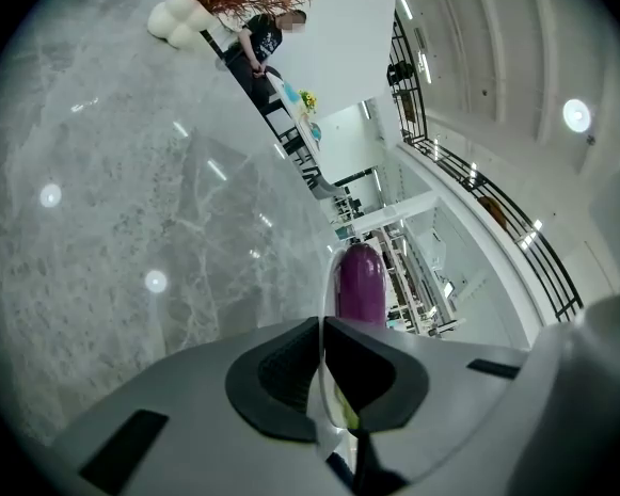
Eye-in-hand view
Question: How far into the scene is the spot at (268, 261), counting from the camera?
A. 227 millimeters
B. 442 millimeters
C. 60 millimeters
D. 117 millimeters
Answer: A. 227 millimeters

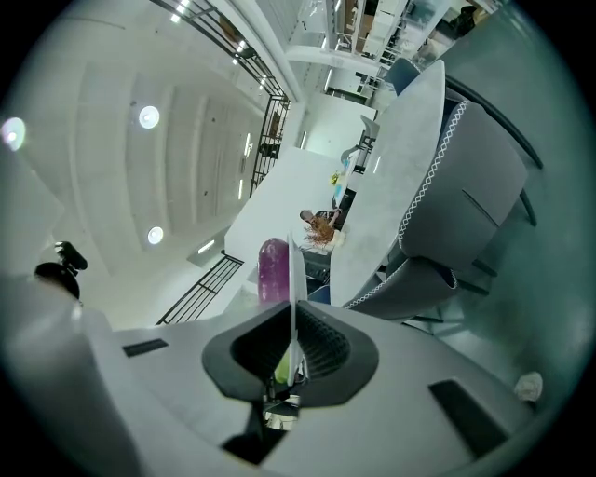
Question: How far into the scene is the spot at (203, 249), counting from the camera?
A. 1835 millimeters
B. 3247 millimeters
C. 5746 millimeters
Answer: C. 5746 millimeters

